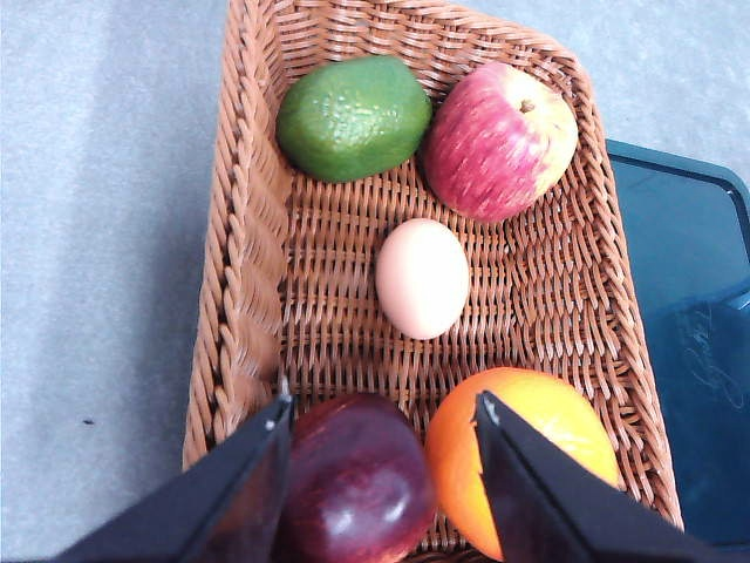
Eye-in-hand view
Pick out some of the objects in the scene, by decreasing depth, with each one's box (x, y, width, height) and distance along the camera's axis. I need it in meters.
- dark blue plastic tray: [608, 141, 142, 410]; 0.386 m
- brown wicker basket: [184, 0, 497, 525]; 0.252 m
- red apple: [423, 62, 155, 160]; 0.245 m
- green lime: [277, 56, 155, 126]; 0.240 m
- egg: [375, 218, 95, 122]; 0.239 m
- orange fruit: [425, 367, 194, 192]; 0.213 m
- red apple: [273, 394, 163, 169]; 0.174 m

